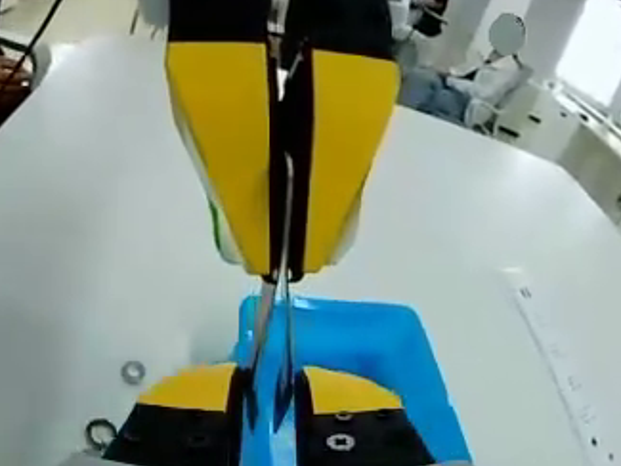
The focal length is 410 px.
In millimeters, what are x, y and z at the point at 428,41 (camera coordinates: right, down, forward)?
(766, -1173, 2249)

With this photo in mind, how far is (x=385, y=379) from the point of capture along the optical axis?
10.87 inches

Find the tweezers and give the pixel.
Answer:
(274,295)

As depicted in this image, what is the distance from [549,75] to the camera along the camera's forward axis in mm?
3708

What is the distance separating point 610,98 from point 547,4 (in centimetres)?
195.3

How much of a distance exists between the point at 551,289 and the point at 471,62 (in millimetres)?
2215

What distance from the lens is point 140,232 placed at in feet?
0.987

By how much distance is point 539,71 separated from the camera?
3.668 m

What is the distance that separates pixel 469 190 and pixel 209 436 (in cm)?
59.4

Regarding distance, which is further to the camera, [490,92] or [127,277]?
[490,92]

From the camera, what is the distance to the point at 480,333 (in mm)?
360

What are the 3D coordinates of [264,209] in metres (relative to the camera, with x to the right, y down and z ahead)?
(-0.009, -0.005, 0.077)

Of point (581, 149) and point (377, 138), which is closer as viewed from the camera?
point (377, 138)

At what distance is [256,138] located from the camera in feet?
0.248

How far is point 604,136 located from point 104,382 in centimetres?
350.6

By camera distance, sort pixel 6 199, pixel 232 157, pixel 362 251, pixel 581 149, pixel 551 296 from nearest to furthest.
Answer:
pixel 232 157
pixel 6 199
pixel 362 251
pixel 551 296
pixel 581 149

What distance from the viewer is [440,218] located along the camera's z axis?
1.614ft

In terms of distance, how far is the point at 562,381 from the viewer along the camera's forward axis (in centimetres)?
34.5
